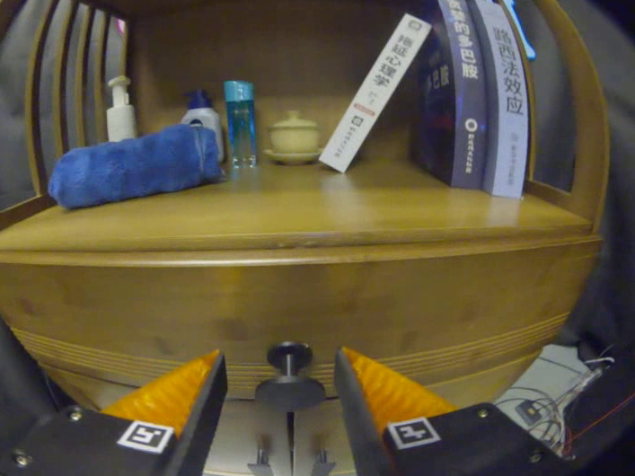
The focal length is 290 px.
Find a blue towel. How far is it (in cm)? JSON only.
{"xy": [133, 165], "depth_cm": 23.2}
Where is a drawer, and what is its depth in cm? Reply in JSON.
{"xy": [286, 318], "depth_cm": 16.0}
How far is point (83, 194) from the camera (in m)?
0.220
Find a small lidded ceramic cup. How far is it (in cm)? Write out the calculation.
Pixel: (295, 136)
Edge pixels: (268, 137), (319, 137)
Span in the image = 319 - 268 = 51 px
Physical span ≈ 6.8 cm
Distance = focal length * physical span / span in the image = 290 * 6.8 / 51 = 38.7 cm
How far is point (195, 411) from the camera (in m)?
0.085
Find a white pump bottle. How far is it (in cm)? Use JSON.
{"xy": [120, 110], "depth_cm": 34.0}
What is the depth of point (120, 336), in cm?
16.7
